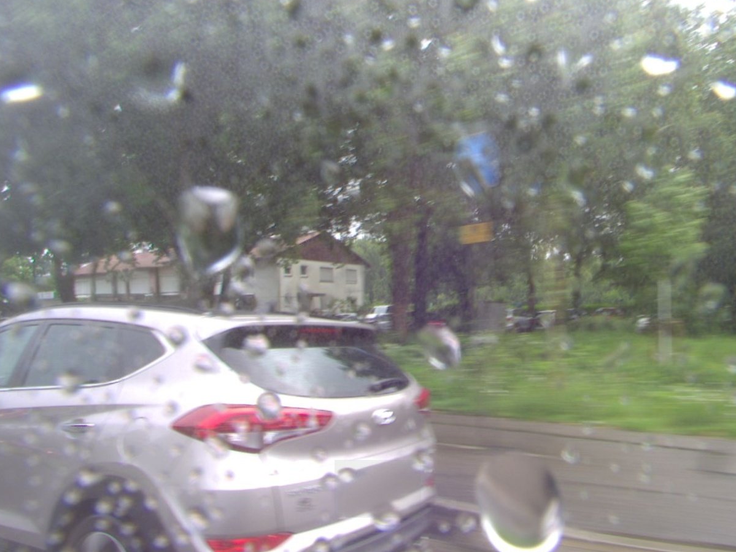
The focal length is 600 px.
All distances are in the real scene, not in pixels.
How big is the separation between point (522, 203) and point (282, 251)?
3105cm

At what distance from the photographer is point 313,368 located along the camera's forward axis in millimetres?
2472

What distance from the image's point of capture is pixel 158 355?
9.42 ft

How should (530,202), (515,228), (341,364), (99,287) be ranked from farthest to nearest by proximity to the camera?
(99,287)
(515,228)
(530,202)
(341,364)

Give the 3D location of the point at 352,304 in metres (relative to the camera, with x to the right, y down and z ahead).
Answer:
(-1.53, 2.83, 61.40)

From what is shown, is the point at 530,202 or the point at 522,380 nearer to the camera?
the point at 522,380

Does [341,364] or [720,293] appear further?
[720,293]

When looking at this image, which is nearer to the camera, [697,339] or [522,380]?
[522,380]

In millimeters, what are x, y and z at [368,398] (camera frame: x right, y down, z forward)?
(5, 560, 2843)

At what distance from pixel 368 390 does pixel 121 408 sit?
119cm

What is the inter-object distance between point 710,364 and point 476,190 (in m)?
10.5

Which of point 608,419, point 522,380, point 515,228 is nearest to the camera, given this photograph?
point 608,419

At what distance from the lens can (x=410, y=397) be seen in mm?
2716

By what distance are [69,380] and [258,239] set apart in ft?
90.3

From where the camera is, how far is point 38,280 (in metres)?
80.6

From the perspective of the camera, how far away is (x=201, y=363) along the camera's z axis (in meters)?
2.61

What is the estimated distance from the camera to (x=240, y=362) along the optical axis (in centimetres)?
261

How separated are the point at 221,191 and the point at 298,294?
40.5 metres

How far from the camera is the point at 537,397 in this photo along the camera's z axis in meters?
8.70

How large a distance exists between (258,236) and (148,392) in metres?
23.5

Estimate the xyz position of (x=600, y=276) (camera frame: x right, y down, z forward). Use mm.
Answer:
(23513, 35, 59047)

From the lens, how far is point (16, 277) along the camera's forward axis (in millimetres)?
70861

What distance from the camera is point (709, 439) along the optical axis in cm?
675
